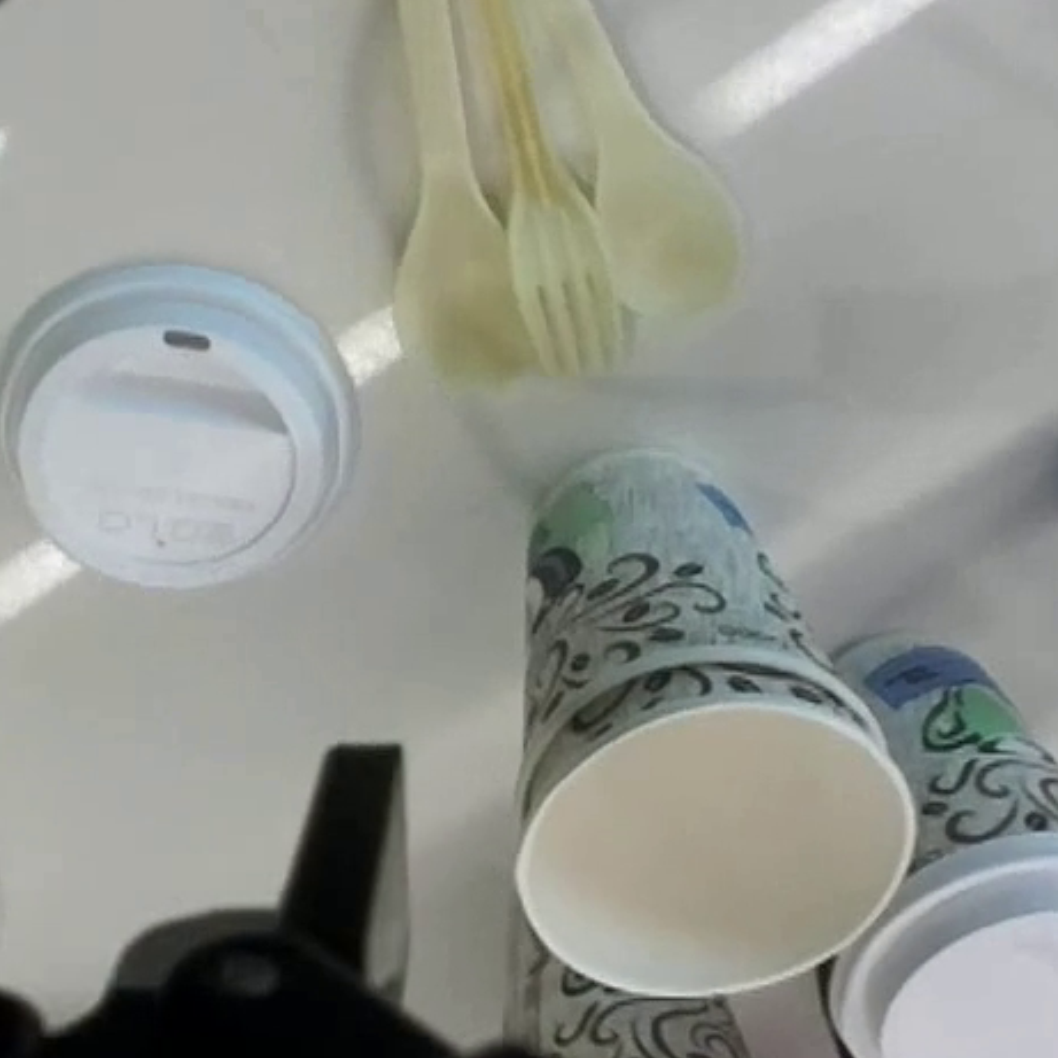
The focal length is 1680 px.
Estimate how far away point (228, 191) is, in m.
0.41
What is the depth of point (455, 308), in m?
0.42
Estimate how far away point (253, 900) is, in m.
0.54
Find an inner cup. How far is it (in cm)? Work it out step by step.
Location: (717, 838)
Opposite edges: (522, 850), (909, 850)
Size in pixels = 909 - 522 = 387 px
Actual size ≈ 8.3 cm
Distance = focal length * actual size / size in pixels = 1680 * 8.3 / 387 = 36.0 cm
